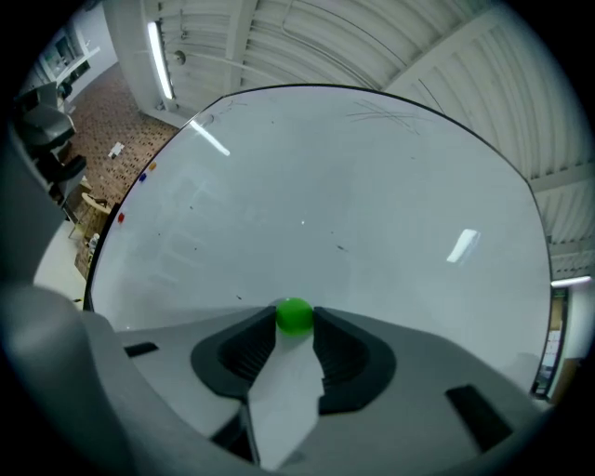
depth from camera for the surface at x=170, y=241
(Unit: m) 0.156 m
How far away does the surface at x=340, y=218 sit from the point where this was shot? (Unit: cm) 13.2 cm
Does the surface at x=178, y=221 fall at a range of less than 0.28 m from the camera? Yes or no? yes
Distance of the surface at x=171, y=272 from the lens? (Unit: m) 0.138 m
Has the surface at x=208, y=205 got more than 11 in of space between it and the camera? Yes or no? no
